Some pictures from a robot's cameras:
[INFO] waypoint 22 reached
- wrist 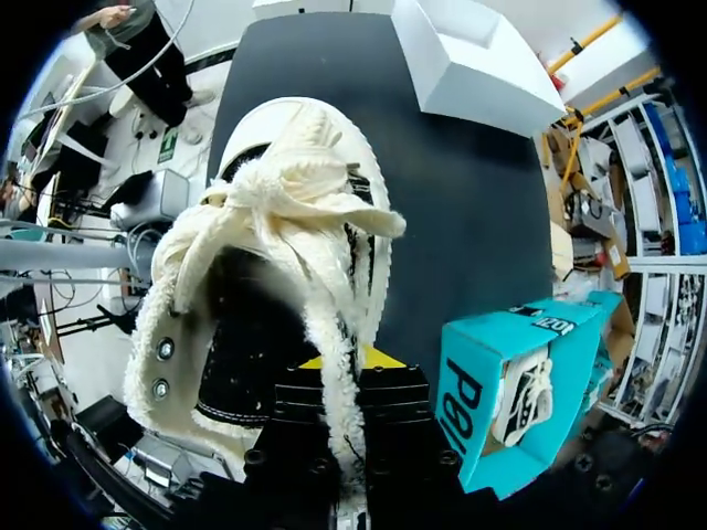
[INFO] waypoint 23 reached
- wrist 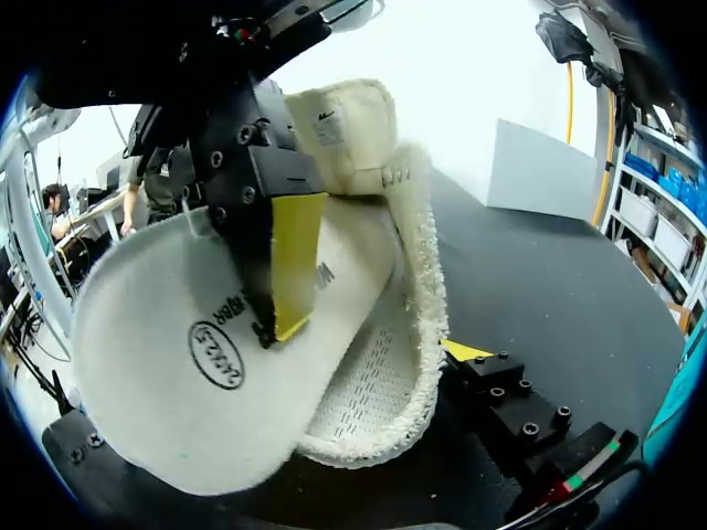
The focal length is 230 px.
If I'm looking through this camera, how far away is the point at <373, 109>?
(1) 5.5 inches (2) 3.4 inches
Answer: (1) 5.5 inches
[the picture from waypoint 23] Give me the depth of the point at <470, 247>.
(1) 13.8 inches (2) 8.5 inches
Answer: (2) 8.5 inches
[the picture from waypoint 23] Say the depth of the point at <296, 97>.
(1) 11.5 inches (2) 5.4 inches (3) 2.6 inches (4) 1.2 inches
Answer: (2) 5.4 inches
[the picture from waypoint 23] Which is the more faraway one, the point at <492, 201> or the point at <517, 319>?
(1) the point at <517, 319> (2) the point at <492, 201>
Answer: (2) the point at <492, 201>
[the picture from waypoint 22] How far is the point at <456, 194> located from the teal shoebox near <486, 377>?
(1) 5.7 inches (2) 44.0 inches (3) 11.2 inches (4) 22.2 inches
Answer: (3) 11.2 inches
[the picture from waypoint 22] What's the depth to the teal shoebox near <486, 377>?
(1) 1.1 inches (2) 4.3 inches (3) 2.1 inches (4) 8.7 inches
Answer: (4) 8.7 inches
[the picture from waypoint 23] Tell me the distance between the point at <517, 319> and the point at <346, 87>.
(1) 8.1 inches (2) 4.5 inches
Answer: (1) 8.1 inches
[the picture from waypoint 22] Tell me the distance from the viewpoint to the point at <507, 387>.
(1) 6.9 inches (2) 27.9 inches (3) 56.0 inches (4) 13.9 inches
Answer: (4) 13.9 inches
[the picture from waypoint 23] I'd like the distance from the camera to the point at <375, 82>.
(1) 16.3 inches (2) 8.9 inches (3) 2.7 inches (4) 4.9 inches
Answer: (4) 4.9 inches
